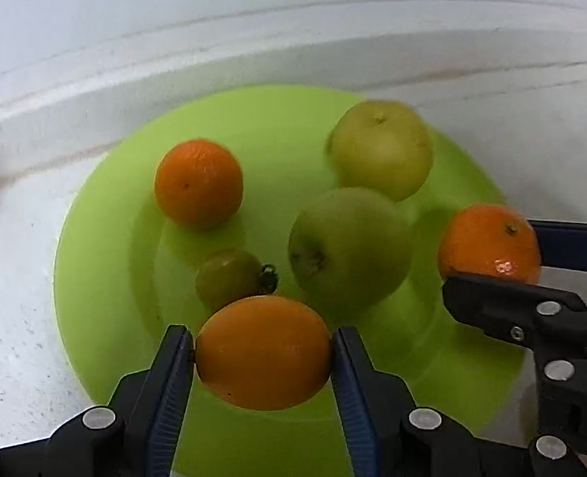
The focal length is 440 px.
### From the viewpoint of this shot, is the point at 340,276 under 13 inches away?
yes

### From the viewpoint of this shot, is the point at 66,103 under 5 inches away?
no

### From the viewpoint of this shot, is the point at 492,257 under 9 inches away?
yes

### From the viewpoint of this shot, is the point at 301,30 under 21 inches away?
yes

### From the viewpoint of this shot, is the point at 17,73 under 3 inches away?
no

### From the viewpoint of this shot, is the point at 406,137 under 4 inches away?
no

